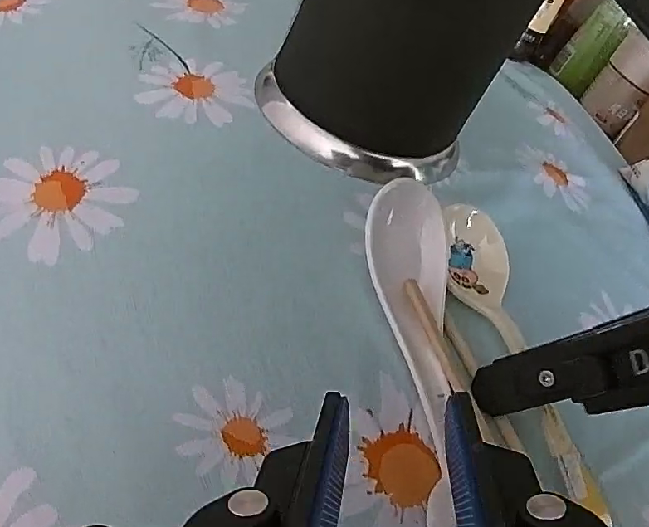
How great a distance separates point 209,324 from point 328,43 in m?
0.13

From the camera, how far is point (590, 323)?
233 millimetres

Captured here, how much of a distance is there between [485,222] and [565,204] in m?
0.11

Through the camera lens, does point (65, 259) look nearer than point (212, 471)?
No

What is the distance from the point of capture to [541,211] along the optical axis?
281 mm

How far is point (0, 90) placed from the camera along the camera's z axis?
0.20 m

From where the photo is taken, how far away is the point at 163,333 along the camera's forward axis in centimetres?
16.1

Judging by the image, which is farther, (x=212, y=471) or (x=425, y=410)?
(x=425, y=410)

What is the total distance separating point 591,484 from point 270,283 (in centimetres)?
14.1

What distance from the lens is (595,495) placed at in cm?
15.5

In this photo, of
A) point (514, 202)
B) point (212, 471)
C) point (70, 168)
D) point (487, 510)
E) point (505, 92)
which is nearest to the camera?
point (487, 510)

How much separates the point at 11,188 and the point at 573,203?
31.2 centimetres

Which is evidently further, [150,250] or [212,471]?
[150,250]

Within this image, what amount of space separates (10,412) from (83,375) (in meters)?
0.03

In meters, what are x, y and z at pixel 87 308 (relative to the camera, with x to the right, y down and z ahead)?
(-0.079, 0.014, 0.157)

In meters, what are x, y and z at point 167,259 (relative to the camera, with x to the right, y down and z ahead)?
(-0.057, -0.002, 0.179)

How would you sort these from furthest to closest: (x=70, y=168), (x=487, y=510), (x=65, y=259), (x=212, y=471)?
(x=70, y=168) → (x=65, y=259) → (x=212, y=471) → (x=487, y=510)

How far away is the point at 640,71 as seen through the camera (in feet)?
1.15

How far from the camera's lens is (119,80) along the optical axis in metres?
0.23

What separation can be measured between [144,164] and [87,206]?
0.03 meters

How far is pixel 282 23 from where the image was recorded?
0.33m

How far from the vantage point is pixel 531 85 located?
1.358 ft

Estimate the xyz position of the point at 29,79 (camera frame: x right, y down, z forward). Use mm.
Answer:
(-151, -92, 215)
